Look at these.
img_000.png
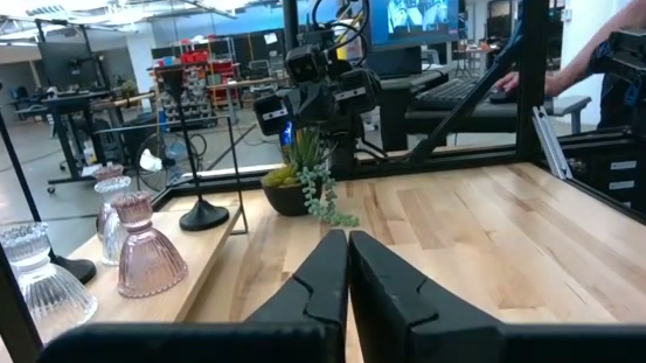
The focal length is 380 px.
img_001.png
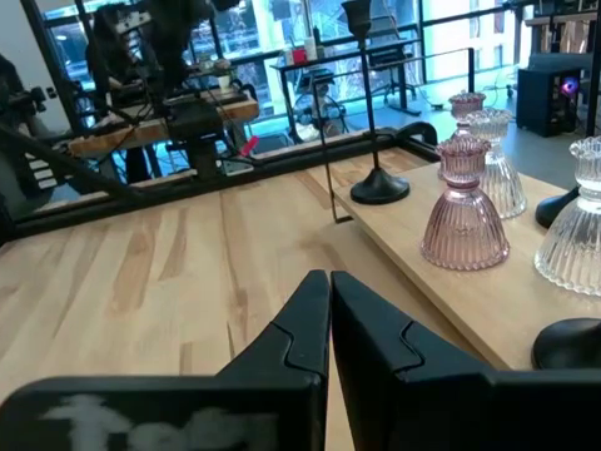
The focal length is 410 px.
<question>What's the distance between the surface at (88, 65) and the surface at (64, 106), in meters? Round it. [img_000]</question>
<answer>They're about 0.6 m apart.</answer>
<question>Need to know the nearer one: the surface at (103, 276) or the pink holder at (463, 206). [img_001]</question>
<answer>Closer: the pink holder at (463, 206)</answer>
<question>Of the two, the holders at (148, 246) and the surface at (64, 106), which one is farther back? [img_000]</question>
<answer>It's the surface at (64, 106).</answer>
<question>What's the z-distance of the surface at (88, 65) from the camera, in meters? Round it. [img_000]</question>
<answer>It's roughly 3.7 m from the lens.</answer>
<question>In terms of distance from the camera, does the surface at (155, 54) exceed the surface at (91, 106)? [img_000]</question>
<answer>Yes.</answer>
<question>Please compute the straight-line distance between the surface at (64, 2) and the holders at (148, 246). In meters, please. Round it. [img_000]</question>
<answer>~4.9 m</answer>
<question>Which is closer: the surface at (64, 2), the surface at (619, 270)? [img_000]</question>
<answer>The surface at (619, 270) is nearer the lens.</answer>
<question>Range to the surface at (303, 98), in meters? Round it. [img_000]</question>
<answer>Maybe 0.6 m.</answer>
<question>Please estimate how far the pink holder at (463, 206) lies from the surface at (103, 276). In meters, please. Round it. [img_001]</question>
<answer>Estimated: 0.4 m.</answer>
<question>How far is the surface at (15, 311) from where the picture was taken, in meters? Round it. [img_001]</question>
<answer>0.5 m or so.</answer>
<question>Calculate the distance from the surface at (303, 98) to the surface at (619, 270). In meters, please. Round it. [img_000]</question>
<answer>Roughly 0.4 m in a straight line.</answer>
